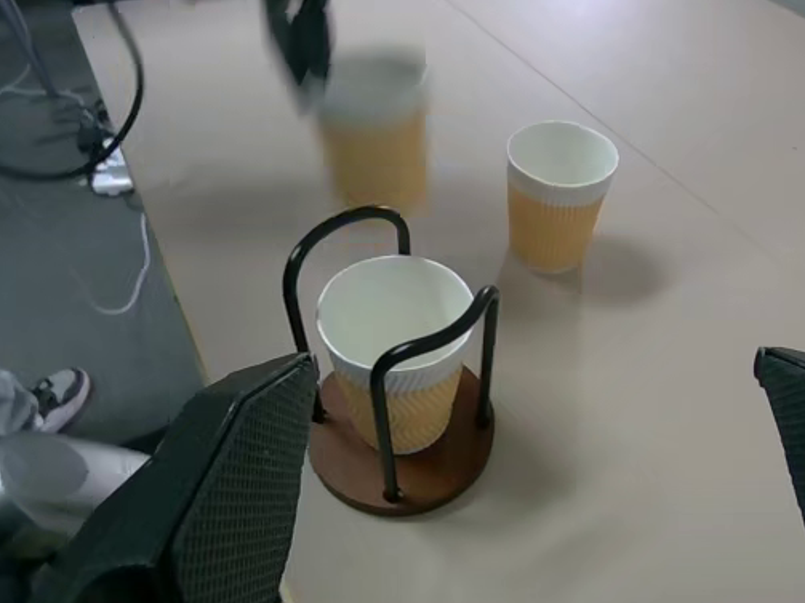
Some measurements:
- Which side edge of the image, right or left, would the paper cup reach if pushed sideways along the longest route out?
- left
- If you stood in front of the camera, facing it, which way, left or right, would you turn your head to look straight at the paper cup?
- left
